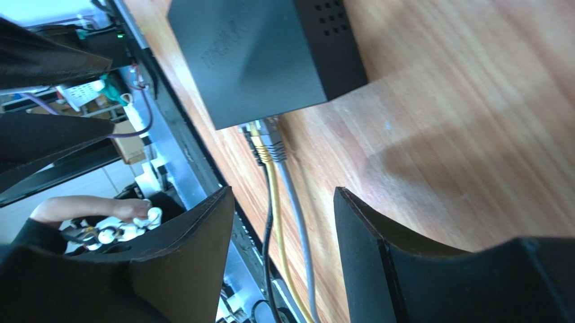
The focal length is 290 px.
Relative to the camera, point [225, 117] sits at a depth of 0.227 meters.
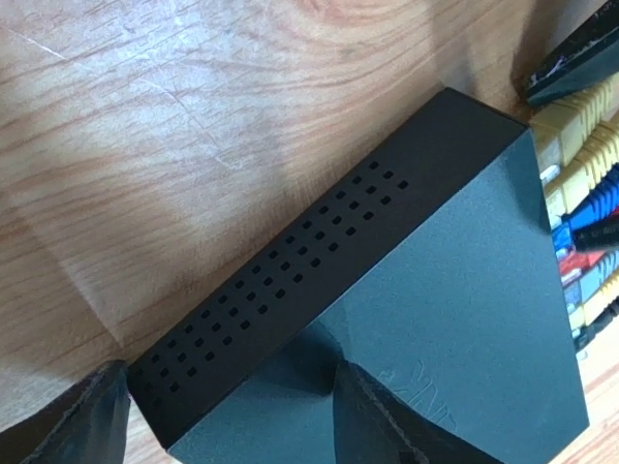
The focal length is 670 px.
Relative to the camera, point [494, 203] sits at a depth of 0.153 meters.
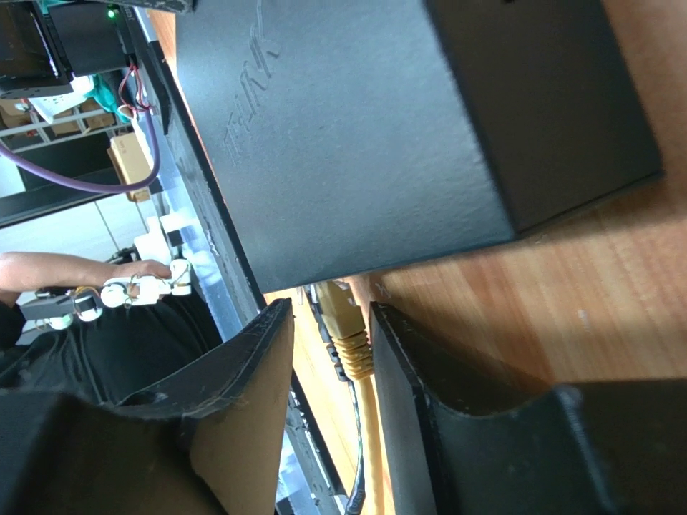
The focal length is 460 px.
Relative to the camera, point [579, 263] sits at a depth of 0.073 meters.
